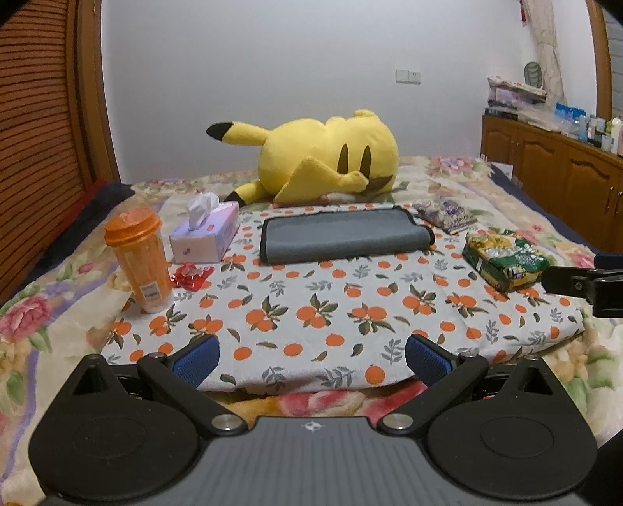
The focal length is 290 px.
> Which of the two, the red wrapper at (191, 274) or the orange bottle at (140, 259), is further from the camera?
The red wrapper
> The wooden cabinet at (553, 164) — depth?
103.9 centimetres
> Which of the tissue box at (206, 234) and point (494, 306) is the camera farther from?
The tissue box at (206, 234)
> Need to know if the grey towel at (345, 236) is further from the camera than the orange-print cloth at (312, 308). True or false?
True
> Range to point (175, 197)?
82.2 centimetres
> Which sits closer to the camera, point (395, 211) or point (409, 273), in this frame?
Point (409, 273)
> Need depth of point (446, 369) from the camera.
10.0 centimetres
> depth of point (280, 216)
60.6 centimetres
